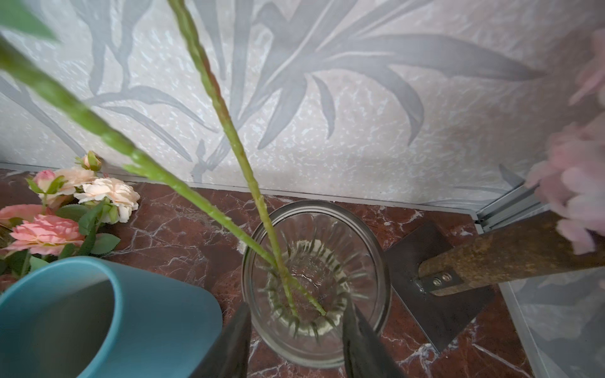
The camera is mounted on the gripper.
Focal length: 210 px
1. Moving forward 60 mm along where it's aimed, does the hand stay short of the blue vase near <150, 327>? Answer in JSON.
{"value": false}
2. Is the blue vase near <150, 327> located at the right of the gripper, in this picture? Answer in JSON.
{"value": false}
